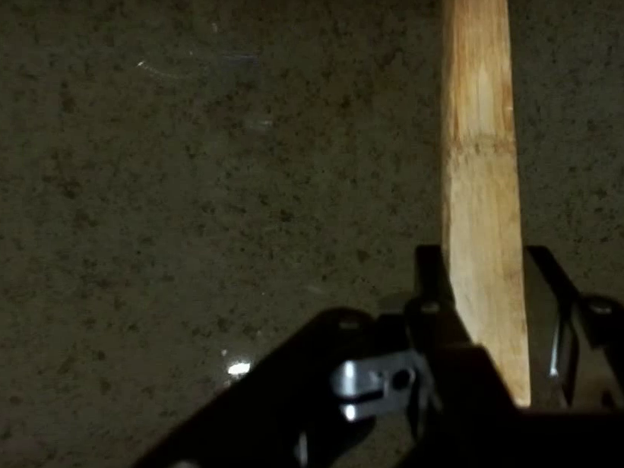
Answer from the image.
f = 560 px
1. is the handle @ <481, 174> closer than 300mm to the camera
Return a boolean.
True
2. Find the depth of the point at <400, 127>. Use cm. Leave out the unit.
47.4
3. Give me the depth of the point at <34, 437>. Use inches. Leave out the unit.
18.1
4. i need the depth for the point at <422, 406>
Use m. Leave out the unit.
0.100
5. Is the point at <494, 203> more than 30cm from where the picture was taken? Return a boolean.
False
